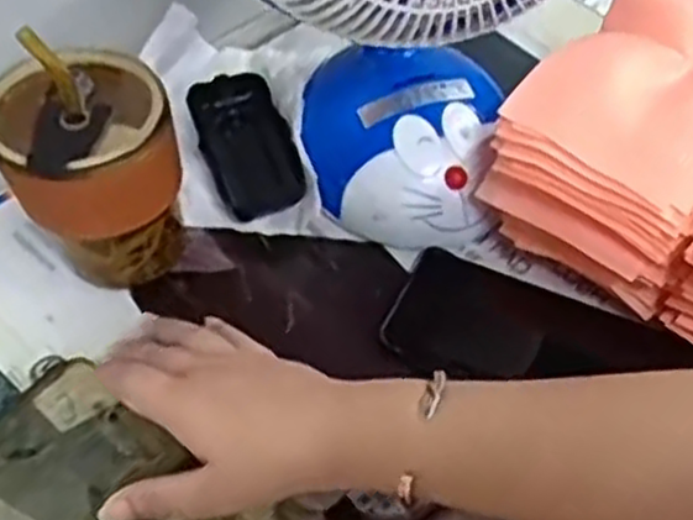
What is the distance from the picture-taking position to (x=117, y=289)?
0.555m

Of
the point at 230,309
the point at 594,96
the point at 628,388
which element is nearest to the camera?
the point at 628,388

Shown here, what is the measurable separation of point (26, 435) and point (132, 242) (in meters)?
0.116

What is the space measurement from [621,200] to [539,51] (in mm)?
245

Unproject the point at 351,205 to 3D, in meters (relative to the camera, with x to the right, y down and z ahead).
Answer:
(0.005, -0.032, 0.559)

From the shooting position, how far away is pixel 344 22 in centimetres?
45.0

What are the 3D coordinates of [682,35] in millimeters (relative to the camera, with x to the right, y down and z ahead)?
(199, -134, 521)

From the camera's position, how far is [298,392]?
42.8 centimetres

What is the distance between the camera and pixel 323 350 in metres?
0.540

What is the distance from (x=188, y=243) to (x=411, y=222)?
139mm

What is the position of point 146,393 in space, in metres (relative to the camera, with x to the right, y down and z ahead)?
(-0.093, 0.065, 0.449)

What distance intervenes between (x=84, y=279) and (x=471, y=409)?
27.1 centimetres

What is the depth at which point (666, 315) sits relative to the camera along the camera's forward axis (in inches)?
19.19

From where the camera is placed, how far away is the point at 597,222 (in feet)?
1.572

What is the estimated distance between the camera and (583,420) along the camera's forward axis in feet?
1.186

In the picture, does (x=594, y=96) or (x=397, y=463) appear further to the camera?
(x=594, y=96)

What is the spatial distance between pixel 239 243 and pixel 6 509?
0.655ft

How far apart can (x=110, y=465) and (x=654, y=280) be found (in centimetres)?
30.2

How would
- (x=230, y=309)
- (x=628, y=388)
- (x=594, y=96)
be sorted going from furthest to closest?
(x=230, y=309) > (x=594, y=96) > (x=628, y=388)

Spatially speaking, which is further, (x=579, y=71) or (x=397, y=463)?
(x=579, y=71)

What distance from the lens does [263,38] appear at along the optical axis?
666 millimetres

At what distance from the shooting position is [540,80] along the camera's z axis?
0.519m

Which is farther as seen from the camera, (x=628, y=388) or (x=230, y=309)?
(x=230, y=309)
